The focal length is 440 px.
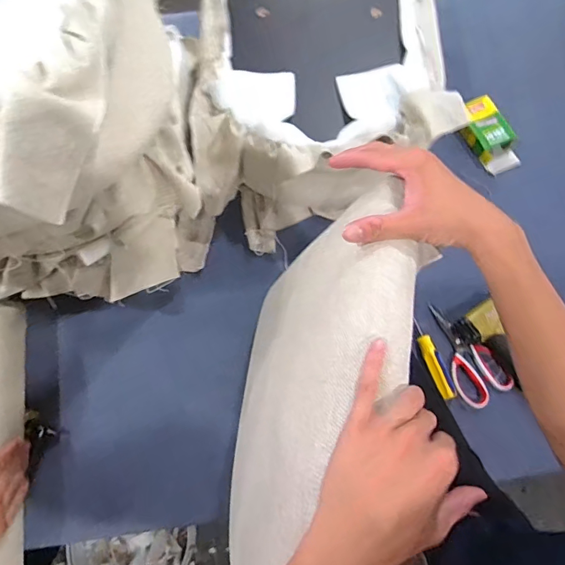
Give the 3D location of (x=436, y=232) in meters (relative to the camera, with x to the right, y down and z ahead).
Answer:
(0.133, -0.043, 0.379)

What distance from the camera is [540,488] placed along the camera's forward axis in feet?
2.279

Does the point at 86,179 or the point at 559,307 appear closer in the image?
the point at 559,307

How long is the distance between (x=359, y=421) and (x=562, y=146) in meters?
0.841

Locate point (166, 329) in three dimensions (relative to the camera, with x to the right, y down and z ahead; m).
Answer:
(-0.209, 0.085, 0.789)

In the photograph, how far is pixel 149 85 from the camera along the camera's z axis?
551 millimetres

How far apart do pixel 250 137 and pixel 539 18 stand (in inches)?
29.40

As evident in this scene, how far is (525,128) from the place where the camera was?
0.918 m

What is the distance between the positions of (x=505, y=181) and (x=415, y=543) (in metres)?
0.800

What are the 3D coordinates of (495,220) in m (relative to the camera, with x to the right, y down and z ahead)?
(0.181, -0.053, 0.375)

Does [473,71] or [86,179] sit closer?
[86,179]

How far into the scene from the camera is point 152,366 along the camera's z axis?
77.2cm

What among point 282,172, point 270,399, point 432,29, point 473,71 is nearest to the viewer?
point 270,399

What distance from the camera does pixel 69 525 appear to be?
0.718 meters

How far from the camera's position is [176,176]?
2.204 feet

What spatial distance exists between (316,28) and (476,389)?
73.9 centimetres

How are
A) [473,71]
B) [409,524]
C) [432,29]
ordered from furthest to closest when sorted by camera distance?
[473,71] > [432,29] > [409,524]

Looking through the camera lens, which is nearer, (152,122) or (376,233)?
(376,233)

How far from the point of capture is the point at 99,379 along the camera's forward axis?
0.763 meters

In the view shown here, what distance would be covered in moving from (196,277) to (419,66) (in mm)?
548

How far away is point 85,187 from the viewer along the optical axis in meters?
0.549

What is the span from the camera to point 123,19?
0.528 metres

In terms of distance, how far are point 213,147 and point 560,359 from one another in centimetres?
60.6
